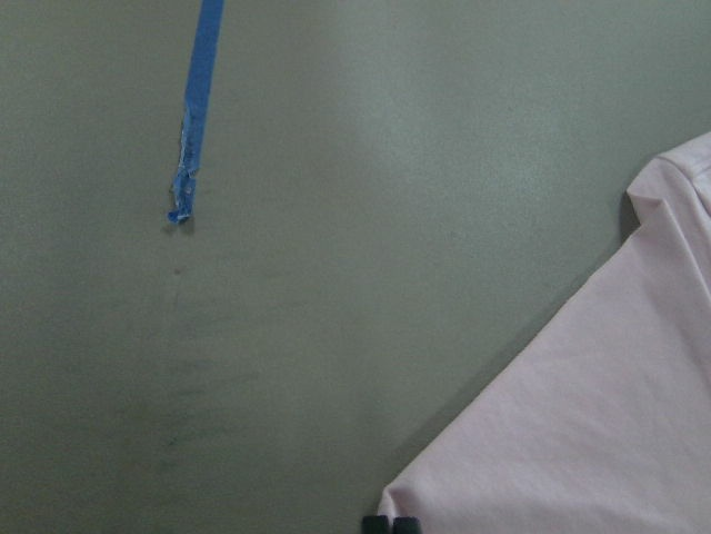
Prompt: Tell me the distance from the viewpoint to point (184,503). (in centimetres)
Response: roughly 16 cm

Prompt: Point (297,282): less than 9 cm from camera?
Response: no

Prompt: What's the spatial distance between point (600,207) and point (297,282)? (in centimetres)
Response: roughly 13 cm

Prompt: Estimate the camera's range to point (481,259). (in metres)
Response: roughly 0.20 m

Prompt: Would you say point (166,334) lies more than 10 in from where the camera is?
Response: no

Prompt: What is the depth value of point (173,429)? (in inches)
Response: roughly 6 in

